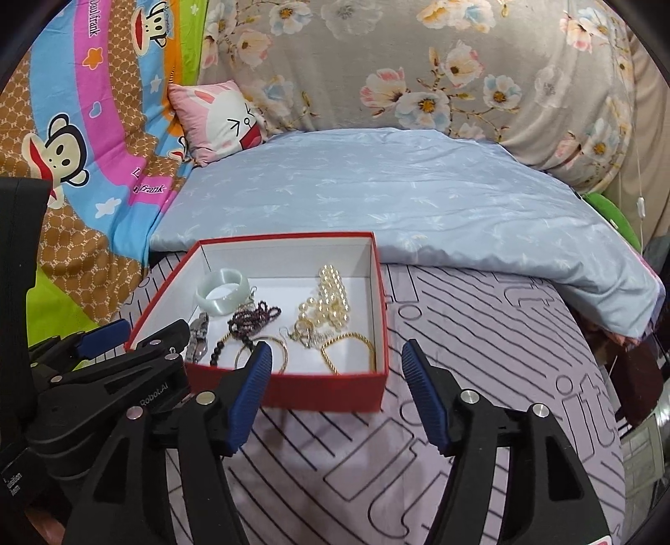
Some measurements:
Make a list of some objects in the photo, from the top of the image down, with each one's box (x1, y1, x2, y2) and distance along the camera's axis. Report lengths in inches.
1. pink rabbit pillow: [168, 80, 263, 166], 27.6 in
2. light blue blanket: [150, 128, 665, 339], 17.6 in
3. red box: [126, 232, 389, 412], 12.9 in
4. pearl necklace: [298, 265, 350, 332], 10.4 in

